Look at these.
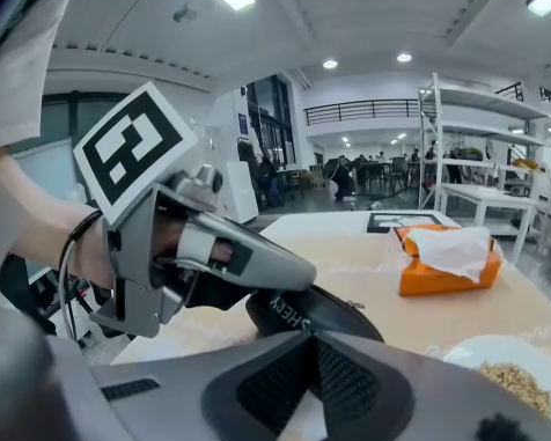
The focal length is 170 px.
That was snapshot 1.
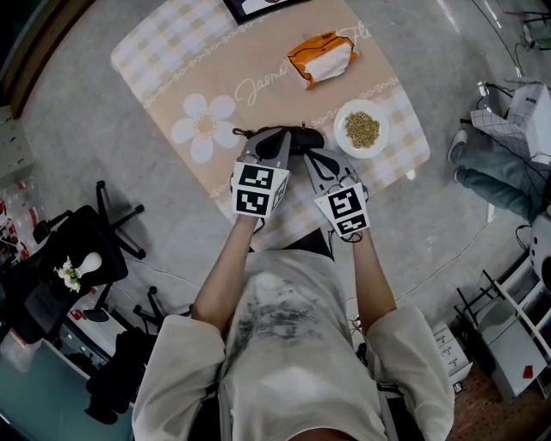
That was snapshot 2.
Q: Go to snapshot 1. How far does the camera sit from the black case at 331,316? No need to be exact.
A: 0.1 m.
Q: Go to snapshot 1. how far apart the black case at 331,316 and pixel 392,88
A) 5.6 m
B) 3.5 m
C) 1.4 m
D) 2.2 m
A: A
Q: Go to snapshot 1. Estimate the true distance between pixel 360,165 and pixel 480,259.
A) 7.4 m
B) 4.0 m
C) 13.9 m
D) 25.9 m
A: B
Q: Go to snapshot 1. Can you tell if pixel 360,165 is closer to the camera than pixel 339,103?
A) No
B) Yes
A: B
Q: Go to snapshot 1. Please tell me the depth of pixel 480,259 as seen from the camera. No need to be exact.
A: 0.1 m.
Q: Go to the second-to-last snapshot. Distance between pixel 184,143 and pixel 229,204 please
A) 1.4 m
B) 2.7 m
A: B
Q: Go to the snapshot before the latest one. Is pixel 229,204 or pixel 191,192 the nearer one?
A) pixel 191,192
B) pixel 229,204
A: A
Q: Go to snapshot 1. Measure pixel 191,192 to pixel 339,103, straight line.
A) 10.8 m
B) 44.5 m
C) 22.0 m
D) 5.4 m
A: D
